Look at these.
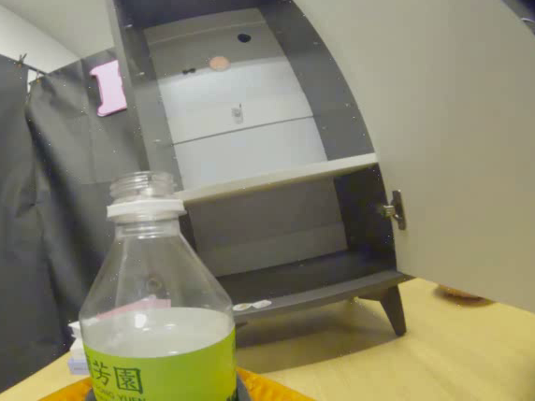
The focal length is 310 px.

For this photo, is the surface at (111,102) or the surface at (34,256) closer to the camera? The surface at (34,256) sits closer.
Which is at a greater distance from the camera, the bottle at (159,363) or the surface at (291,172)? The more distant is the surface at (291,172).
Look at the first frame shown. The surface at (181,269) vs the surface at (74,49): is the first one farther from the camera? no
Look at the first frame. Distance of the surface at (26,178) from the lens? I'd estimate 92.3cm.
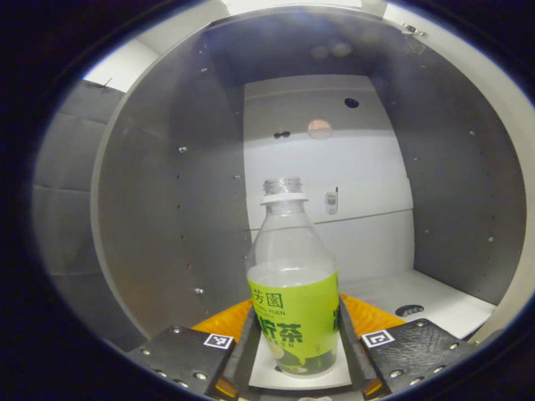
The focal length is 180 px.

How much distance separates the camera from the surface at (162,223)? I'd estimate 14.4cm.
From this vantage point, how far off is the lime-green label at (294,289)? Looks like 8.0cm.
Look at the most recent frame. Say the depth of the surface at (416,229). Roughly 28.3cm from the viewpoint.
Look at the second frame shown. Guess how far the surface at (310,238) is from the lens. It's 9.7cm away.
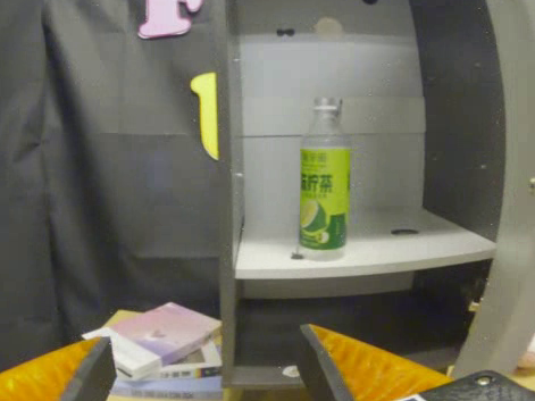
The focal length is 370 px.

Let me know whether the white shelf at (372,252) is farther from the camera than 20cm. yes
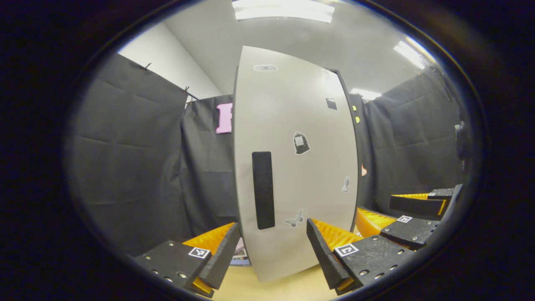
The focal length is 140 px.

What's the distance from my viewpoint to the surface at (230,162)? Estimated at 103.2cm.
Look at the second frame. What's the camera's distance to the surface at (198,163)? Roughly 21.8cm.
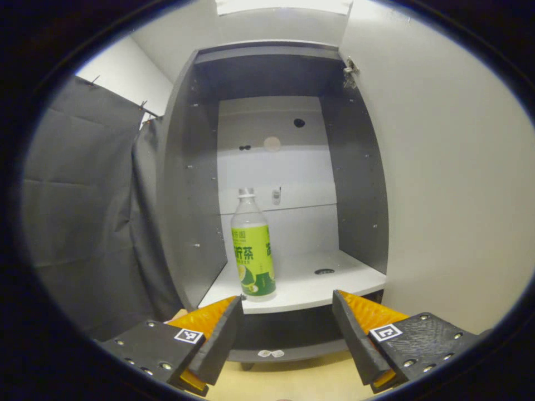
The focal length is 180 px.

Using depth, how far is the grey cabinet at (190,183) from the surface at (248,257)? Best guess: 20.4cm.
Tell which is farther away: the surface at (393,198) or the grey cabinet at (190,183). The grey cabinet at (190,183) lies farther out.
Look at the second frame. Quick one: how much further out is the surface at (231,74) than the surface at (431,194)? 10.5cm.
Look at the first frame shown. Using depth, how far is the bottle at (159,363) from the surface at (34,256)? 114.3cm
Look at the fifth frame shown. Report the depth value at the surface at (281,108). Around 54.0cm.
